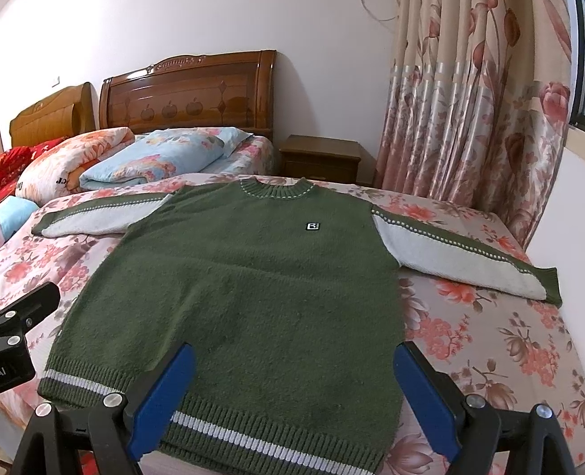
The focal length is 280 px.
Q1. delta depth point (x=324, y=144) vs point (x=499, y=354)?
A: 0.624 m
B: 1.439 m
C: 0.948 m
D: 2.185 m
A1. B

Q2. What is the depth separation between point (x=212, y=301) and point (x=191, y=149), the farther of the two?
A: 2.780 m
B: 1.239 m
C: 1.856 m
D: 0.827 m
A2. D

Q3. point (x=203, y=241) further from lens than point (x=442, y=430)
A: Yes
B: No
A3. A

